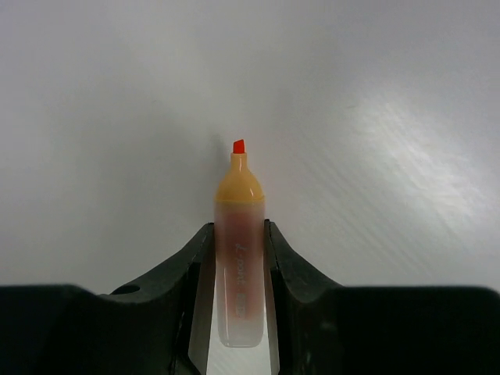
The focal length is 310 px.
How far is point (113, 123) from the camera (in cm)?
16.2
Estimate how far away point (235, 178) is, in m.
0.14
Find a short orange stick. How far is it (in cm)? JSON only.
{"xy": [238, 195], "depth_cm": 13.4}
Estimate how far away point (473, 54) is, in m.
0.14
